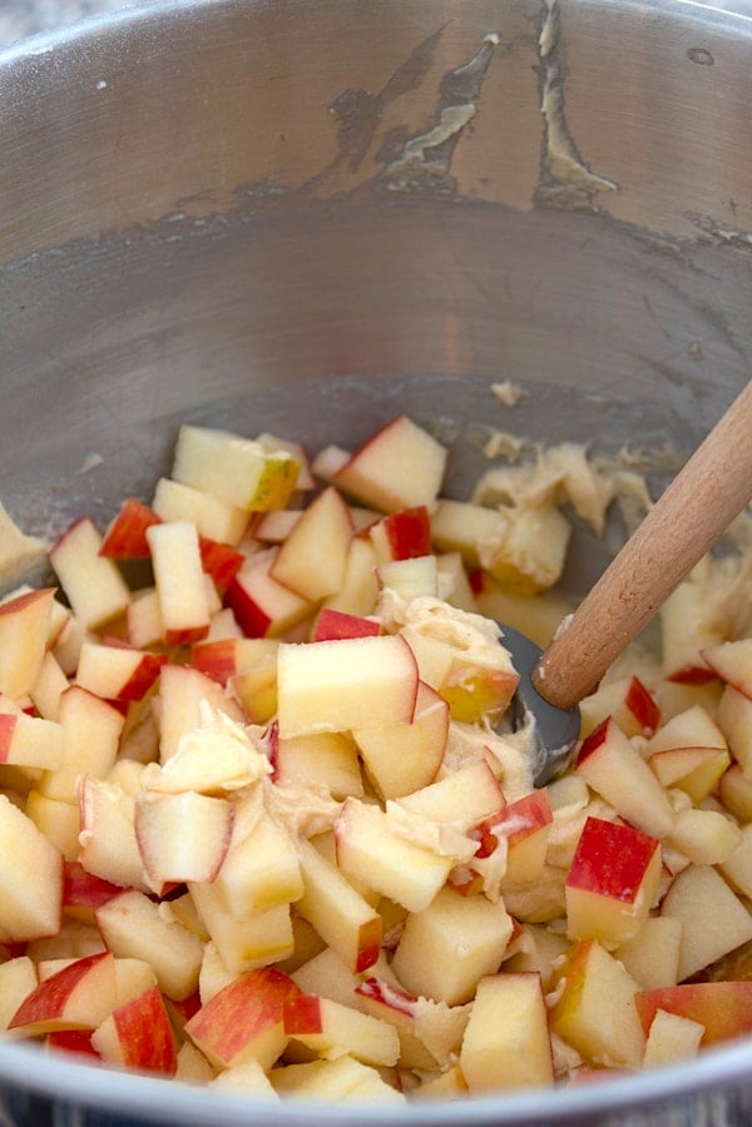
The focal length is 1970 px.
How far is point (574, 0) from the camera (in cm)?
39.8
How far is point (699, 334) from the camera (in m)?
0.430
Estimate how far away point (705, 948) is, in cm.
39.5
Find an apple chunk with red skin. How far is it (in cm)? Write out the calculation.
Pixel: (345, 685)
Edge pixels: (277, 694), (416, 675)
Size in the image = √((416 - 277)² + (694 - 675)²) = 140 px
Actual size ≈ 2.7 cm
Depth = focal length × actual size / size in the image = 1970 × 2.7 / 140 = 38.0 cm
